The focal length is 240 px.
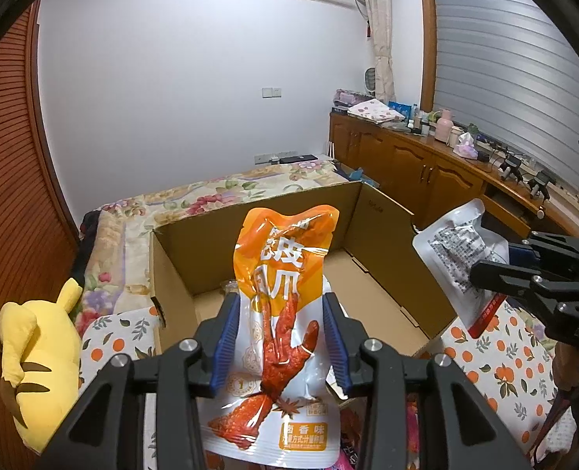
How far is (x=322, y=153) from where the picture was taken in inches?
91.70

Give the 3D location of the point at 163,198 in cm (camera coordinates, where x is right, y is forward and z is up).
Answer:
(-65.6, 112.1, 19.0)

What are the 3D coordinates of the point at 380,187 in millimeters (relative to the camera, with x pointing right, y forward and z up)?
(725, 1784, 379)

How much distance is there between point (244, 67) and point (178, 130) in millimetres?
735

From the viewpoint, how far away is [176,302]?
227 millimetres

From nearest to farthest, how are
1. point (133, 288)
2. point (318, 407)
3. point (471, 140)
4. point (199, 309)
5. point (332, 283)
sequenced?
1. point (318, 407)
2. point (199, 309)
3. point (332, 283)
4. point (133, 288)
5. point (471, 140)

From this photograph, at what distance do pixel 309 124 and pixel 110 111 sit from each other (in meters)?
1.75

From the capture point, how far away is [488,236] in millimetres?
124

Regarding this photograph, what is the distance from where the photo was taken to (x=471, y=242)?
0.414 ft

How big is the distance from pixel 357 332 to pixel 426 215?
1617 millimetres

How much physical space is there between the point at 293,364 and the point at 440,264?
116mm

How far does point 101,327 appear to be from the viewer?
0.833 feet

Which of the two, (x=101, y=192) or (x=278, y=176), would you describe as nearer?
(x=278, y=176)

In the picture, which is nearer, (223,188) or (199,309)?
(199,309)

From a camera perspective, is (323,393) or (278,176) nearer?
(323,393)

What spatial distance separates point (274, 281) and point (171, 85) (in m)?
1.92

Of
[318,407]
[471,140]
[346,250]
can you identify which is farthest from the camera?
[471,140]

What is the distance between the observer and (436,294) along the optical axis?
256 millimetres

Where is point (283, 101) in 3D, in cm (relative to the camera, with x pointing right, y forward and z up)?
(-4.2, 185.0, 116.3)

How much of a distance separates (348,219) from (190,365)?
34.6cm

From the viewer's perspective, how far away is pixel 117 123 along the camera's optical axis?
133.6 centimetres

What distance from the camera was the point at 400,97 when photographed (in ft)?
5.52

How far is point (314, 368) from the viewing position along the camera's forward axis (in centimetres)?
9.9
